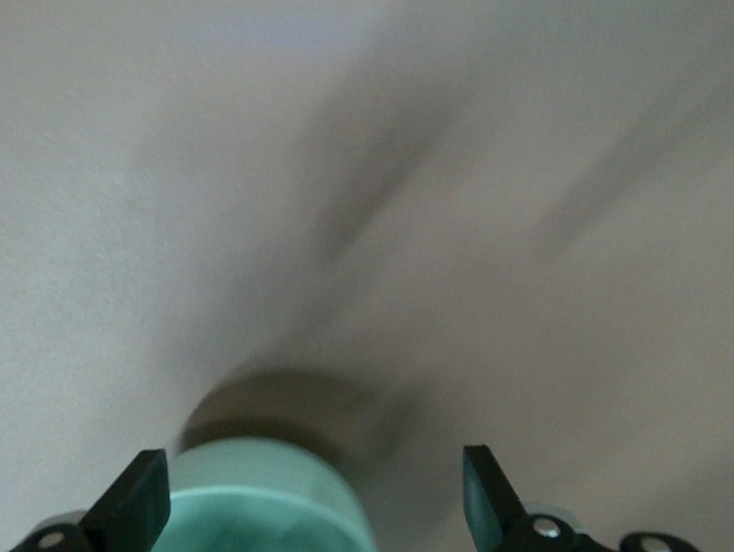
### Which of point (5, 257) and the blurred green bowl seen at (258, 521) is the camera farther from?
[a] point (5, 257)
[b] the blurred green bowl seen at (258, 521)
[b] the blurred green bowl seen at (258, 521)

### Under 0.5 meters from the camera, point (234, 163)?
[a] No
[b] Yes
[b] Yes

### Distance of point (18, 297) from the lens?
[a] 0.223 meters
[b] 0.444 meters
[a] 0.223 meters

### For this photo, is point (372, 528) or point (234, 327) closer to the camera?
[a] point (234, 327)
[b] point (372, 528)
[a] point (234, 327)

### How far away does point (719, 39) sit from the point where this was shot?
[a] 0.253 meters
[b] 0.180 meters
[b] 0.180 meters

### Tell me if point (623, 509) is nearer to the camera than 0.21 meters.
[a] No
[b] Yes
[a] No

